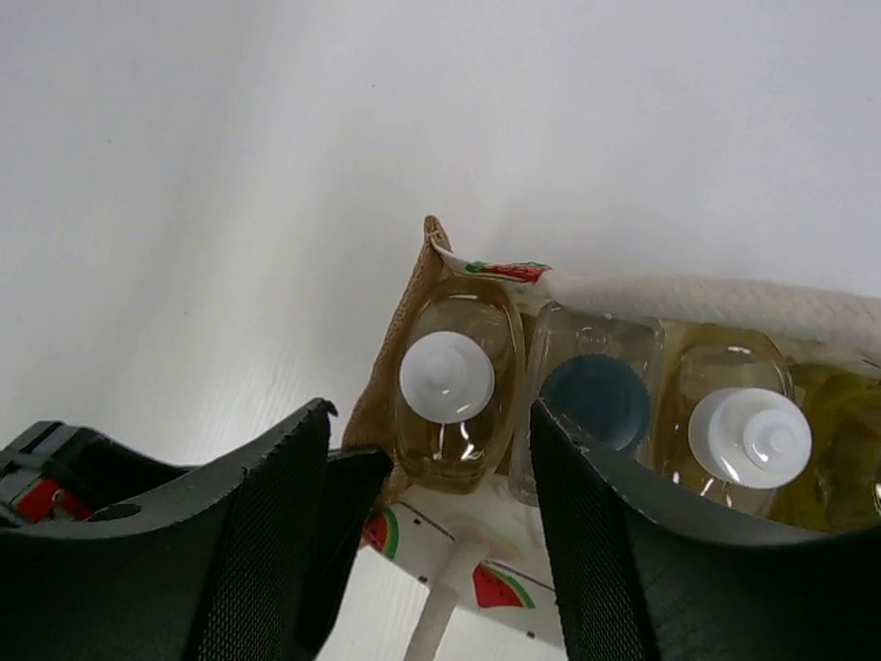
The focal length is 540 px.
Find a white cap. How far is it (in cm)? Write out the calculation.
Pixel: (448, 376)
Endpoints: (399, 378), (493, 378)
Apparent size = 493 - 399 = 94 px
Real size ≈ 3.2 cm
Distance from the camera = focal length * real size / apparent size = 540 * 3.2 / 94 = 18.4 cm
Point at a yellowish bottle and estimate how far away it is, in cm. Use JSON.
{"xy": [843, 441], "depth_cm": 18.0}
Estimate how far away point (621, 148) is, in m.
0.370
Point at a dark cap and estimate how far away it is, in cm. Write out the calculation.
Pixel: (595, 400)
Endpoints: (558, 366), (649, 426)
Apparent size = sqrt((649 - 558)^2 + (426 - 366)^2) = 109 px
Real size ≈ 3.4 cm
Distance from the camera = focal length * real size / apparent size = 540 * 3.4 / 109 = 16.8 cm
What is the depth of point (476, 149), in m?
0.383
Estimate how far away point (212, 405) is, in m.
0.380
